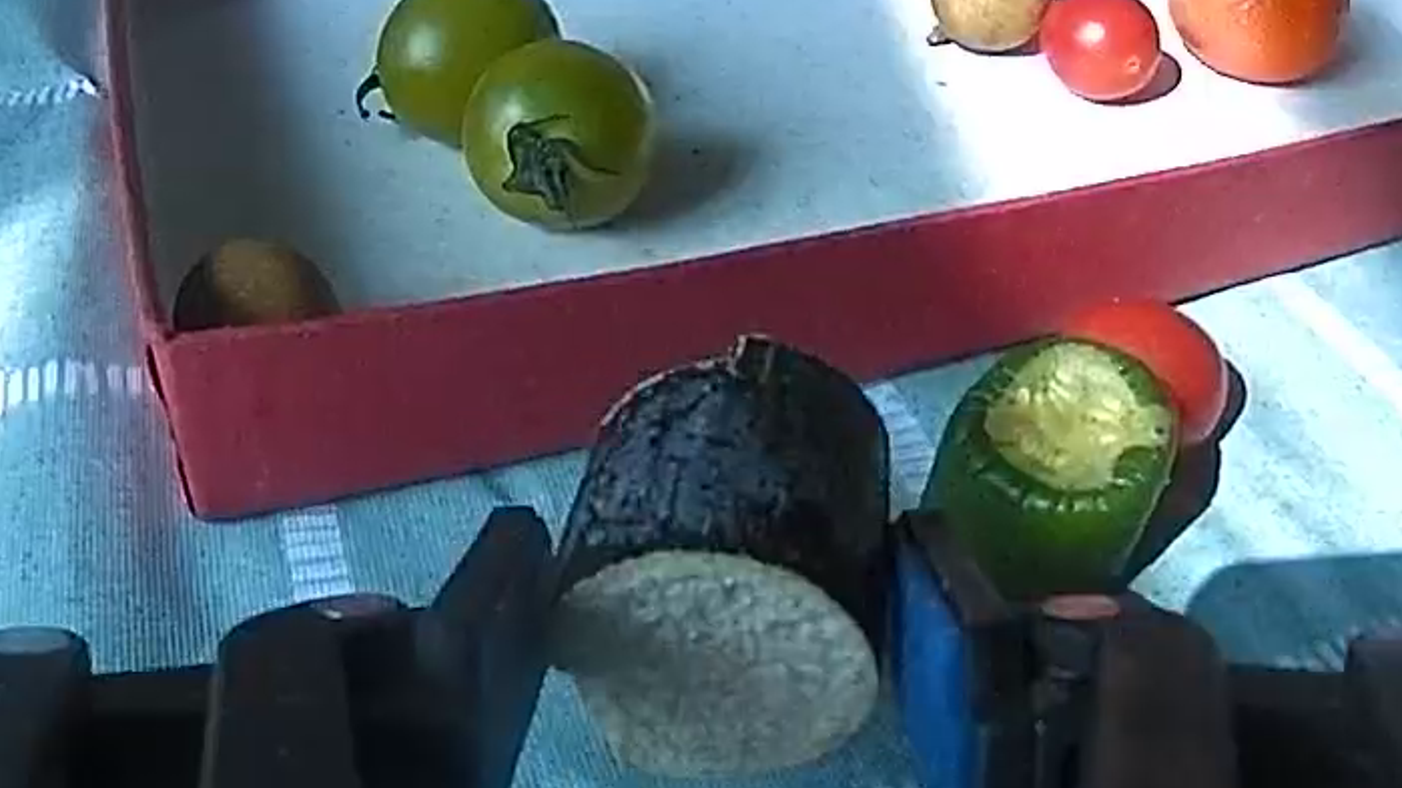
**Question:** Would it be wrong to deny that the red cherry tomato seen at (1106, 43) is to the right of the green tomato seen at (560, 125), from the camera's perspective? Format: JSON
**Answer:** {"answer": "yes"}

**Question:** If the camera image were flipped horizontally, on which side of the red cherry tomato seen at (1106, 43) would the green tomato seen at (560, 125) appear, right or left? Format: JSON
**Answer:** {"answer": "right"}

